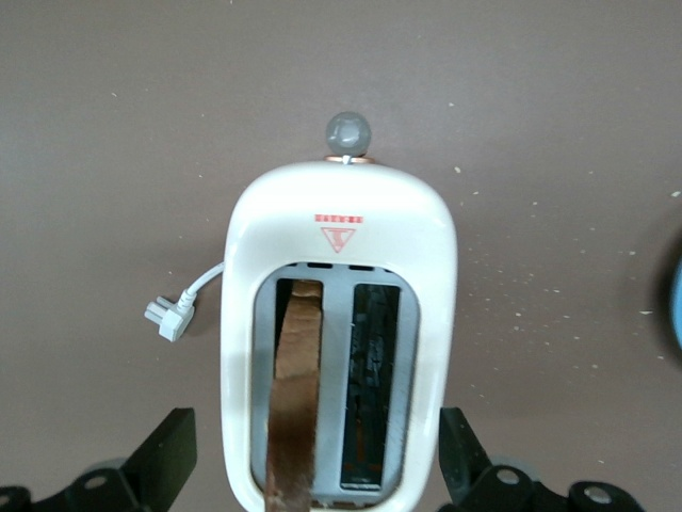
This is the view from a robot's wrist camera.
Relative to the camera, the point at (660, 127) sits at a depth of 353 millimetres.
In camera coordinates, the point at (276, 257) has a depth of 213 millimetres.
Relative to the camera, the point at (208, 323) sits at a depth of 393 millimetres.
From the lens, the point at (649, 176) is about 362 millimetres away.
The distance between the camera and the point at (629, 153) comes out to 358 millimetres.
